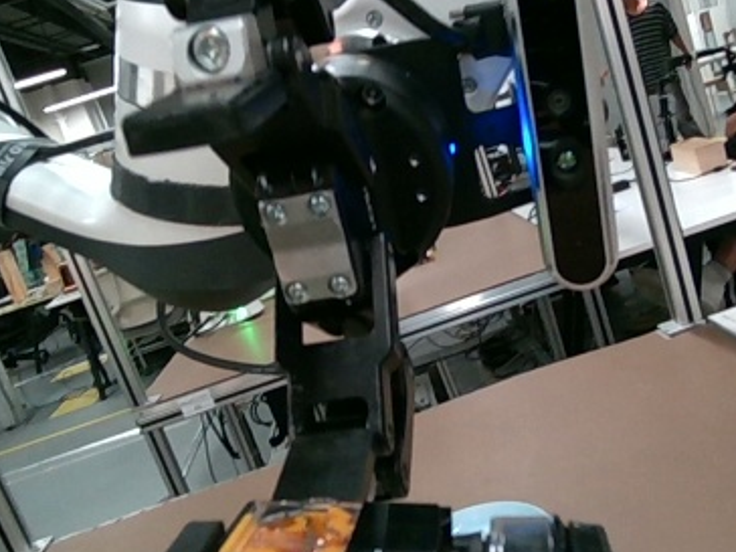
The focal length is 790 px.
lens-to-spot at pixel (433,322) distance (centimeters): 201
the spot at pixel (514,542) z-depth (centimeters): 14
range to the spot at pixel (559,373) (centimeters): 131
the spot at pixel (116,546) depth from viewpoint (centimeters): 125
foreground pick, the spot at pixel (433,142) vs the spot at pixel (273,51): spot at pixel (273,51)
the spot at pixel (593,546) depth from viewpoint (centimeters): 14
